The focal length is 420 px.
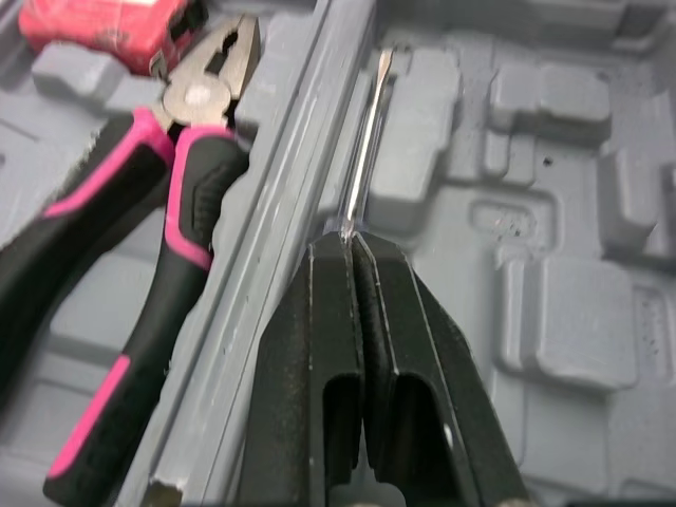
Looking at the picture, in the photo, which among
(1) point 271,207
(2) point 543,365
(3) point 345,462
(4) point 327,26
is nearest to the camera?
(3) point 345,462

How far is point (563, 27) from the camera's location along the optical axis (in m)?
0.142

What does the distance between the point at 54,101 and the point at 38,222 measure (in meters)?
0.065

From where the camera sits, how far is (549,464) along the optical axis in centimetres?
8.7

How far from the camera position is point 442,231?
11.3cm

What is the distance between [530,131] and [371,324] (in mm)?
91

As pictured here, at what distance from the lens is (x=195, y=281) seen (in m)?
0.102

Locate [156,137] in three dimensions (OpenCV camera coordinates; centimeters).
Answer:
(-5.3, -3.3, 12.2)

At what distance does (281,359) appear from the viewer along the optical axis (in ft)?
0.201

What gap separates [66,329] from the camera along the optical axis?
0.372ft

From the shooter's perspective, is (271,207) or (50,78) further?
(50,78)

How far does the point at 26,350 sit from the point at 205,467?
0.064 metres

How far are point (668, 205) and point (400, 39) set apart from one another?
98mm

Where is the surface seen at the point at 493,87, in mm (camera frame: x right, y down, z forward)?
(49, -51, 128)

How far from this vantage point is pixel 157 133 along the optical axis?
122 millimetres

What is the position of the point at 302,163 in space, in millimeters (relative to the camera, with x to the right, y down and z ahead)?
(-9, -25, 118)

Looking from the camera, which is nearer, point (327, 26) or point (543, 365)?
point (543, 365)

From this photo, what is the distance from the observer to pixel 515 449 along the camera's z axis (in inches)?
3.50

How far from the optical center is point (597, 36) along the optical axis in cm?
14.1

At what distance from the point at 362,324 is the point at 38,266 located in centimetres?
9.0

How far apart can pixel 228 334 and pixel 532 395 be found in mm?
71

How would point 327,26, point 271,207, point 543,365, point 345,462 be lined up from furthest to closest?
point 327,26 > point 271,207 > point 543,365 > point 345,462
